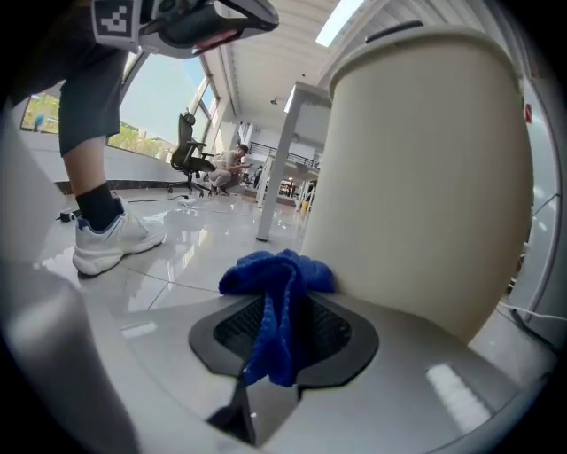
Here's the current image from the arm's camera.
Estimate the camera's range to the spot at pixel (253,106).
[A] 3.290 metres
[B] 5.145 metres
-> A
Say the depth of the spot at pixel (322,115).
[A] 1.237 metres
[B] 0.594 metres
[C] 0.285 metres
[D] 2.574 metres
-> B
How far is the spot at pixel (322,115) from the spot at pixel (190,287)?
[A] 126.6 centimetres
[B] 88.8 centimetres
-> B
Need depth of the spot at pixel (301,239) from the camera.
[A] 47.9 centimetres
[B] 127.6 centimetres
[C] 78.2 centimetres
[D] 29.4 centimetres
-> C
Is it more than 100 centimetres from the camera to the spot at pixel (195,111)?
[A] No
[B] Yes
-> B
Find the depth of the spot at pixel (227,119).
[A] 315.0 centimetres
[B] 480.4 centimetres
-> A
